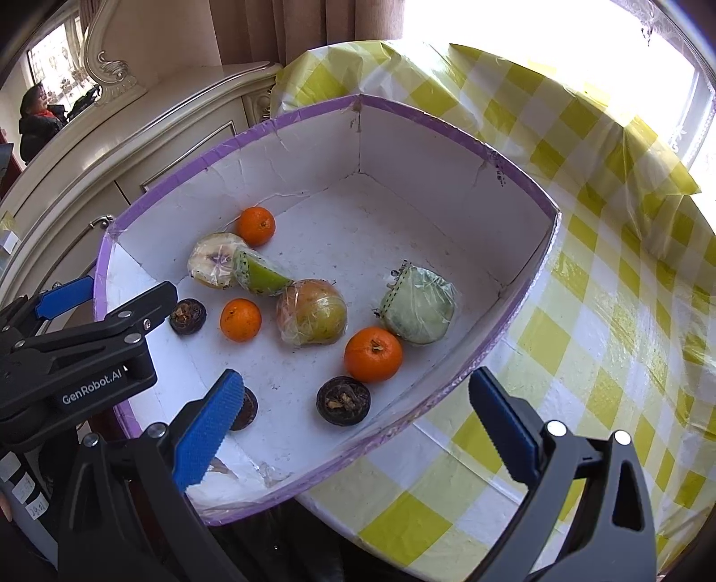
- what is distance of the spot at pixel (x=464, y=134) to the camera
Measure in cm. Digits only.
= 20.8
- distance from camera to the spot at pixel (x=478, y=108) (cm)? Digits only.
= 34.0
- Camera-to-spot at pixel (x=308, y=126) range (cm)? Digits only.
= 24.9
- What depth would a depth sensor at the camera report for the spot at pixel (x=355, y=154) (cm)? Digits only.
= 31.7
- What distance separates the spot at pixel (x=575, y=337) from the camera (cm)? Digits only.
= 23.5
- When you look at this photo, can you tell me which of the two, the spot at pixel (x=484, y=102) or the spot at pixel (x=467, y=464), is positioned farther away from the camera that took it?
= spot at pixel (x=484, y=102)
